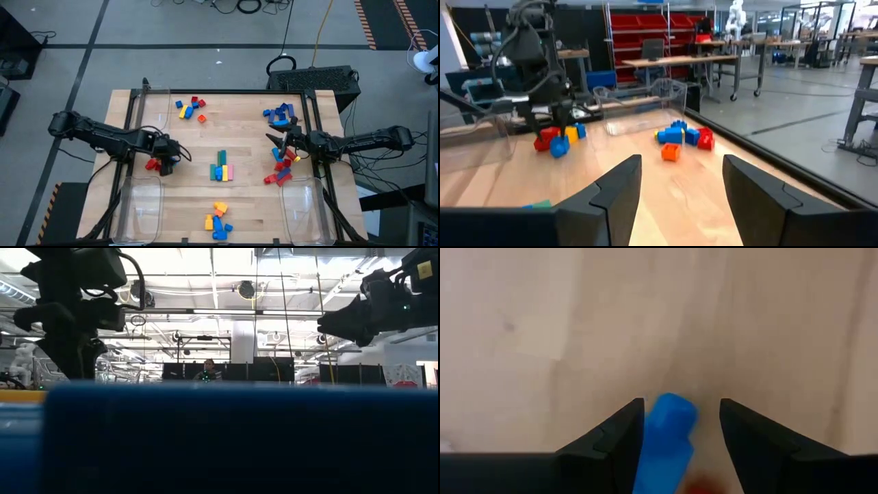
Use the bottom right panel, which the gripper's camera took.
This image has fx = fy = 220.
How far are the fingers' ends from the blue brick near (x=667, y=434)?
2.6 centimetres
